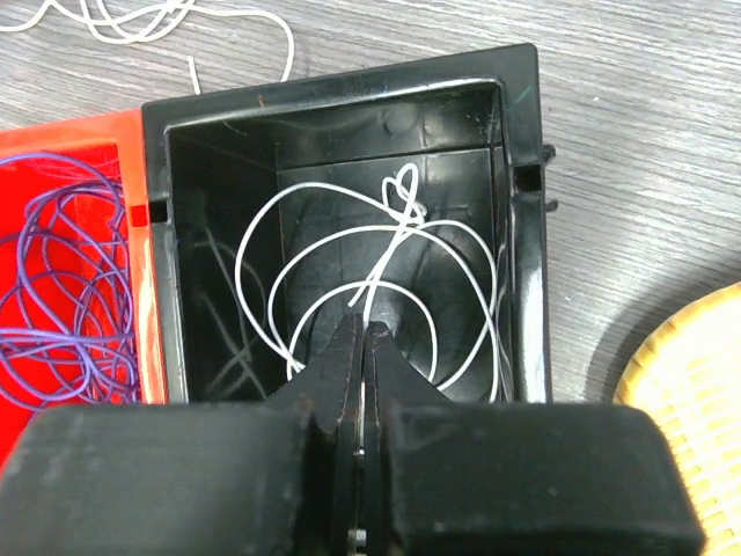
Question: How far forward until the jaws are level with the black bin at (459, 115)? I need it in centimetres. Leave out the unit.
Answer: 4.8

Question: Would the tool's pointing direction hit within 3 cm of the black bin? Return a boolean.
Answer: false

